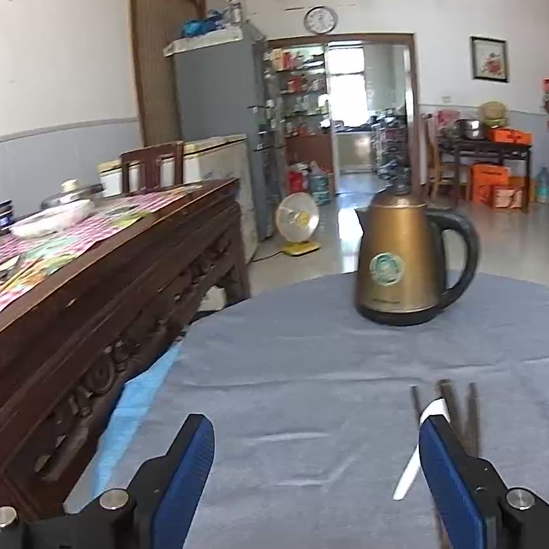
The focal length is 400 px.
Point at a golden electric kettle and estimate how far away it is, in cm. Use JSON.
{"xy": [401, 269], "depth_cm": 61.9}
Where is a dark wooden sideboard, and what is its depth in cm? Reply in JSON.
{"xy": [4, 423], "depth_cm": 28.9}
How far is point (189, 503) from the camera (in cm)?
9.2
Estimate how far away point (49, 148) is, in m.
1.402
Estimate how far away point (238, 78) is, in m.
2.559
